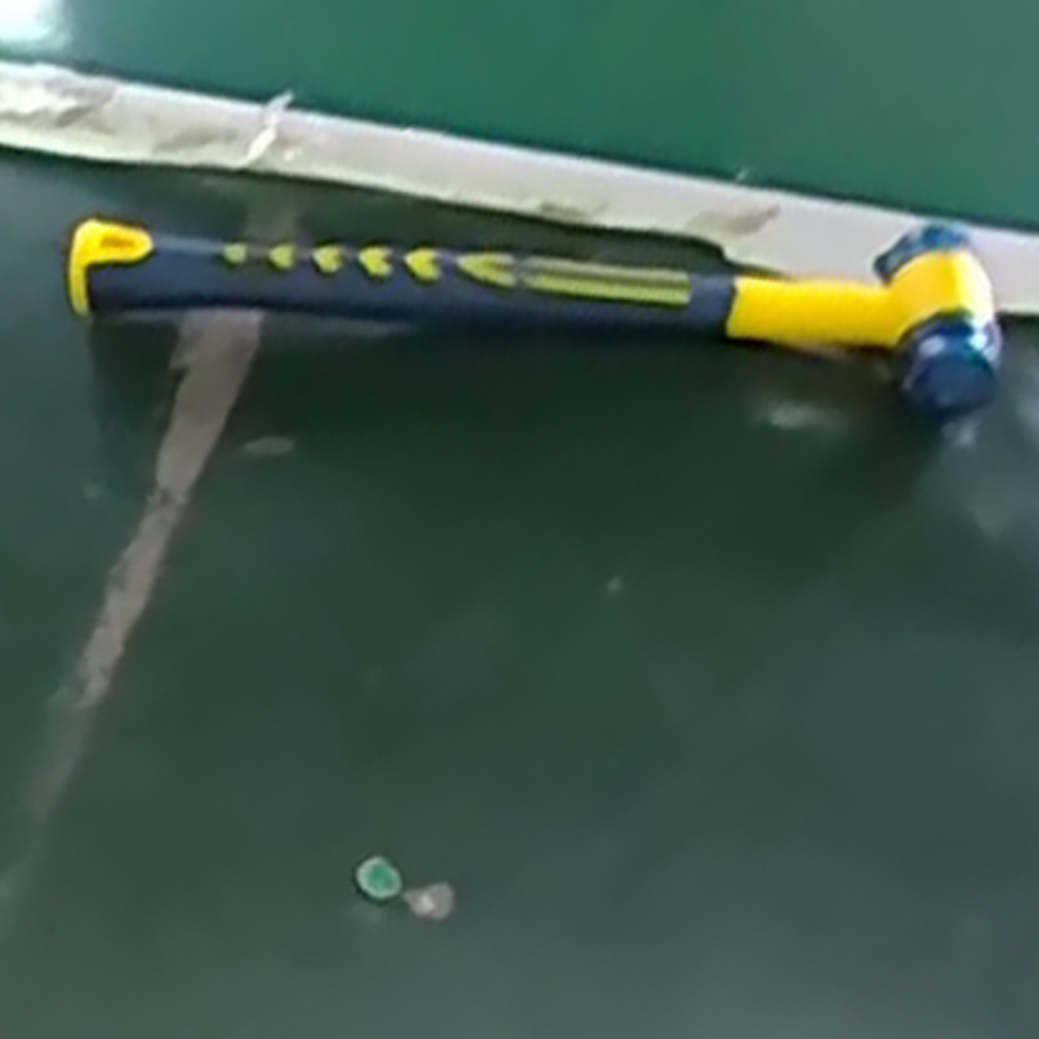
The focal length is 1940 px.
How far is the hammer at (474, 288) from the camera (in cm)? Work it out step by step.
Edges: (75, 312), (996, 318)
Real size across the view ~ 25.0 cm
Apparent size = sqrt((996 - 75)**2 + (318 - 312)**2) = 921 px
Distance = focal length * real size / apparent size = 1940 * 25.0 / 921 = 52.7 cm
